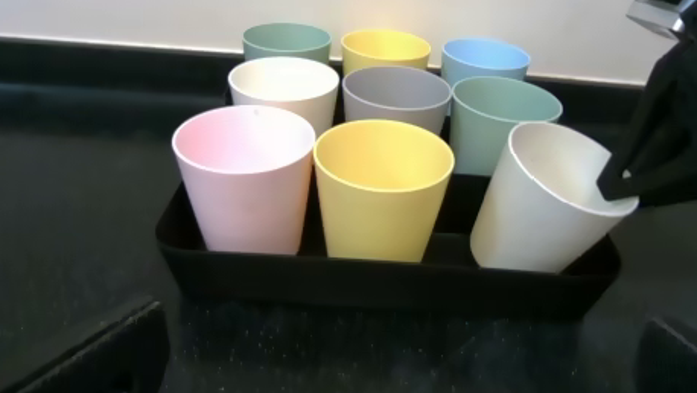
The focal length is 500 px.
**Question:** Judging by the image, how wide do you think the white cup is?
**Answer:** Somewhere near 2.6 in.

